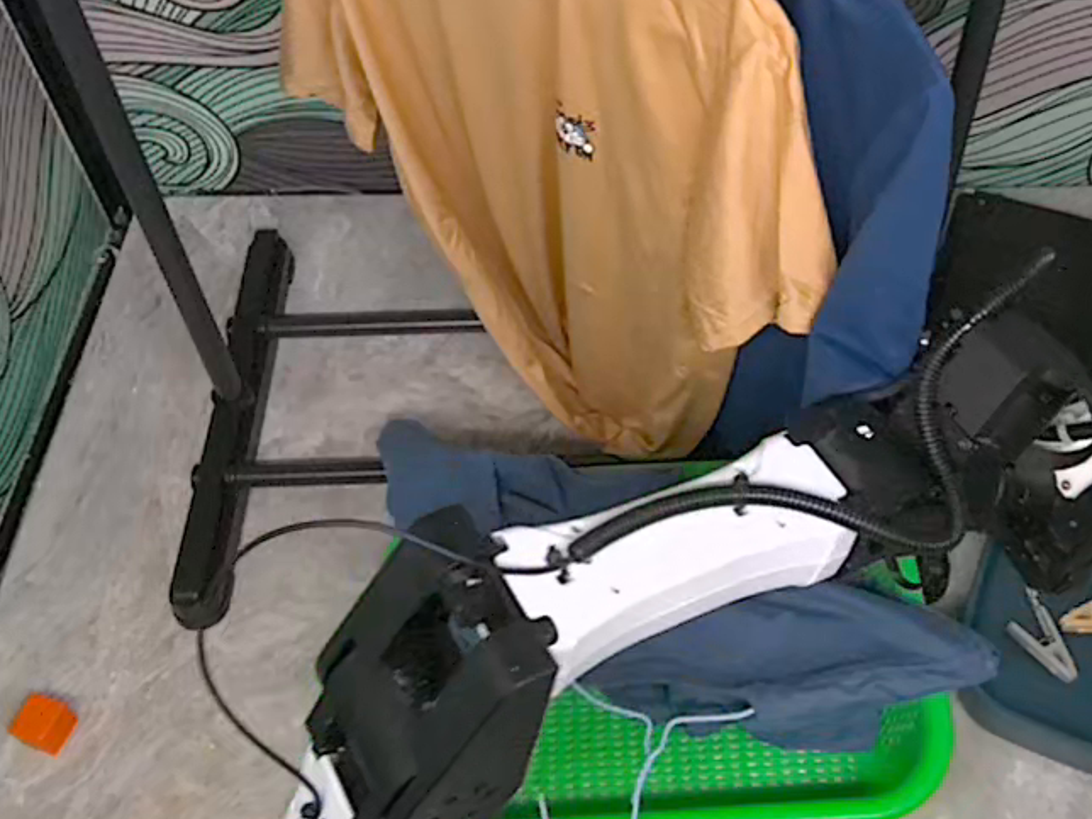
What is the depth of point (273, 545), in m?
0.503
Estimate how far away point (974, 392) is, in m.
0.646
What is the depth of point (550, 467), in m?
0.902
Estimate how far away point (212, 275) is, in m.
1.169
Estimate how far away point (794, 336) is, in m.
0.738
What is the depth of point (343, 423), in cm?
106.6
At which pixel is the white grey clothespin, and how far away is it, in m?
(1048, 643), 0.918 m
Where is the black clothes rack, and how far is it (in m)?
(226, 473), 0.988 m
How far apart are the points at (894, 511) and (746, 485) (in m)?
0.076
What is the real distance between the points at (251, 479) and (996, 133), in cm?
77.3
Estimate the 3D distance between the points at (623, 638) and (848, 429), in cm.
16.4
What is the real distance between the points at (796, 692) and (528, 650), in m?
0.352
